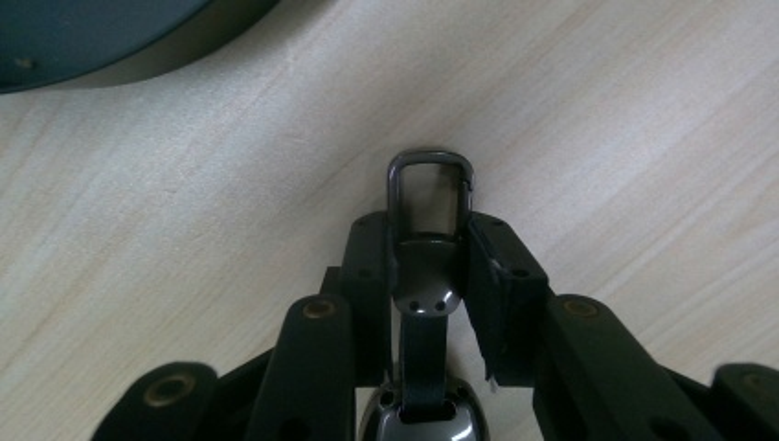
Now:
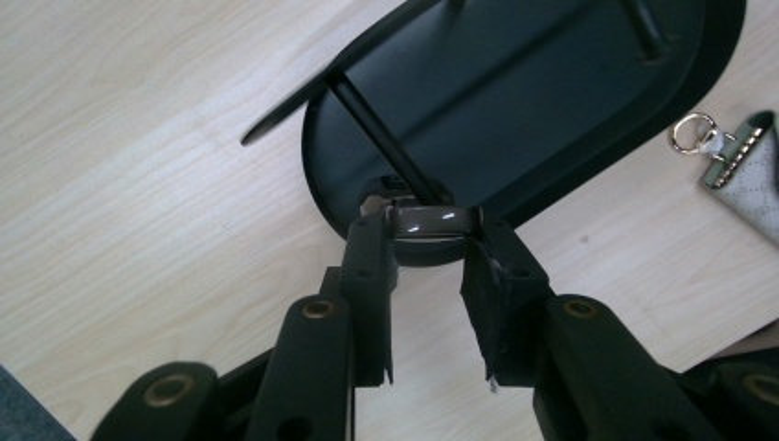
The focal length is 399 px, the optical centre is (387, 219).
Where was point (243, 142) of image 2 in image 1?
out of view
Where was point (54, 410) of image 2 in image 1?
out of view
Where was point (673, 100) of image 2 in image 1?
out of view
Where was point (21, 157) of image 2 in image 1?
out of view
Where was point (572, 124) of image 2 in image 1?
out of view
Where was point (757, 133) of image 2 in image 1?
out of view
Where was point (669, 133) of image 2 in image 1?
out of view
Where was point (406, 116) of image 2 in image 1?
out of view
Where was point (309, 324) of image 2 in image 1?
on the gripper
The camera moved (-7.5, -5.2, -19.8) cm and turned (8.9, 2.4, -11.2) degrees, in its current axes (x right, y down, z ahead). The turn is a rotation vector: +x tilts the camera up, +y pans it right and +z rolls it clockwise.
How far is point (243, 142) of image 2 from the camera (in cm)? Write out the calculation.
Match in image 1: out of view, so can't triangulate
Depth: about 26.0 cm
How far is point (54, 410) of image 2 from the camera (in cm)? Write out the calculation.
Match in image 1: out of view, so can't triangulate
Depth: about 29.2 cm
